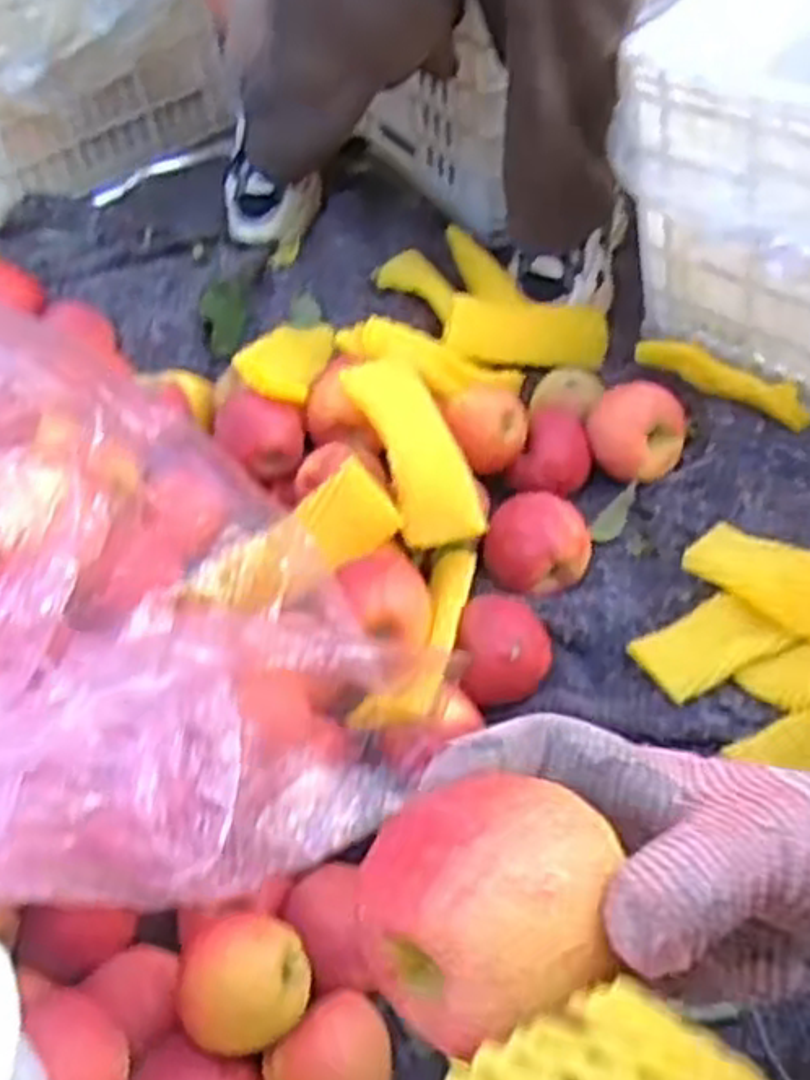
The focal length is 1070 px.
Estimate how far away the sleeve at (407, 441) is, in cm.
82.0
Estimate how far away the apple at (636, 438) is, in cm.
90.7
